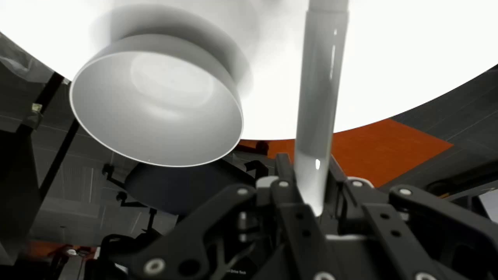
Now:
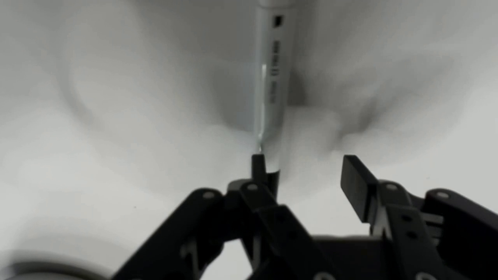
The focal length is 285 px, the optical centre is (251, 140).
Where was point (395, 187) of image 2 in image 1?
on the gripper
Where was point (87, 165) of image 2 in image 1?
out of view
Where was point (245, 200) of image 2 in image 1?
on the gripper
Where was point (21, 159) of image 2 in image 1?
out of view
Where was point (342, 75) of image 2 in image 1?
out of view
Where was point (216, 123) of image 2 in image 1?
out of view
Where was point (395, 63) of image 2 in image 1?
out of view
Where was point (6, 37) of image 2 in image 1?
out of view
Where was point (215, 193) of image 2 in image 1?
on the gripper
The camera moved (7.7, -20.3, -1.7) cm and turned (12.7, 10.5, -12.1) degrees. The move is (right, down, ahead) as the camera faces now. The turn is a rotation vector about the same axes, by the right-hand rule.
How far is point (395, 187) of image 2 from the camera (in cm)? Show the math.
Match in image 1: it moves with the camera, so can't triangulate
Depth ≈ 12.4 cm
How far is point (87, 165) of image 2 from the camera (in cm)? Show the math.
Match in image 1: out of view, so can't triangulate
Depth ≈ 20.4 cm
